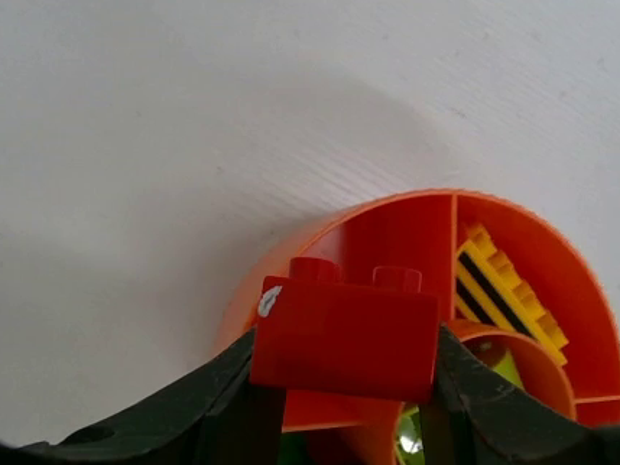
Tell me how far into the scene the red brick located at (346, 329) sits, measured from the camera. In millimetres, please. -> 103 millimetres
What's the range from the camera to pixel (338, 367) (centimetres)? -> 10.2 centimetres
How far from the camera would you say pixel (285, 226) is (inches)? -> 10.4 inches
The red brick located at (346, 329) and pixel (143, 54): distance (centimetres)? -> 19.1 centimetres
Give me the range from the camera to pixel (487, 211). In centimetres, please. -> 18.9 centimetres
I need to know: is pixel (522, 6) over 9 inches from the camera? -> yes
